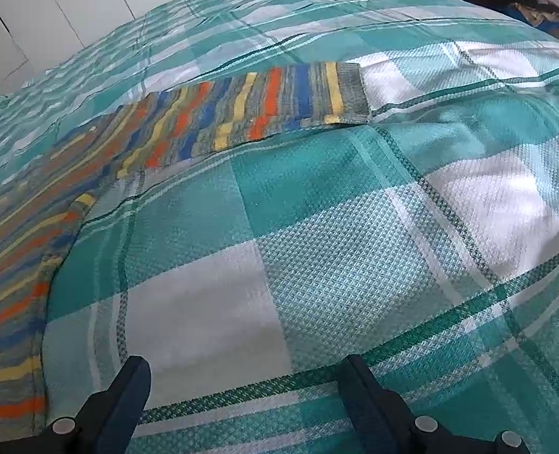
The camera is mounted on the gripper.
Question: Do you have the bed in sight?
Answer: yes

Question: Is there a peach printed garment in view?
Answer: no

